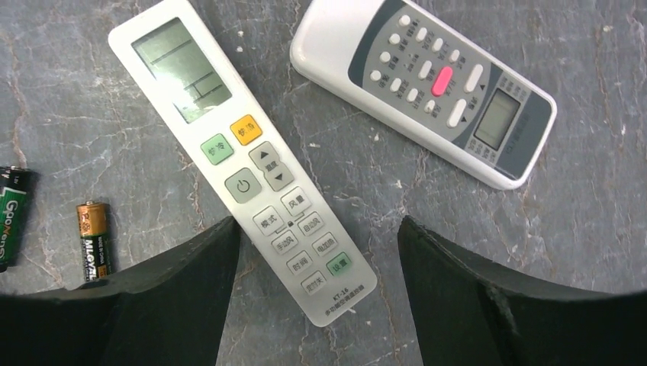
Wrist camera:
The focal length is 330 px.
Lateral offset direction of the white remote at pixel 169,52 relative to the TCP: left or right?
A: left
B: right
A
